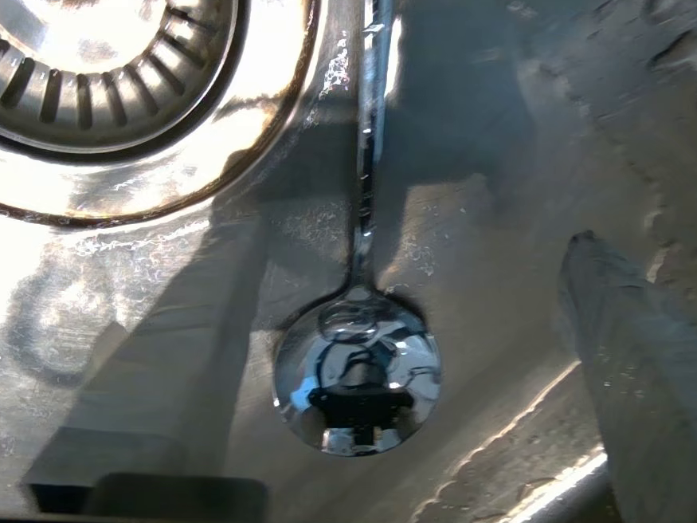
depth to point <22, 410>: 164 mm
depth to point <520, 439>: 197 mm
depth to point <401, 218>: 152 mm
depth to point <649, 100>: 142 mm
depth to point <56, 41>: 130 mm
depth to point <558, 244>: 161 mm
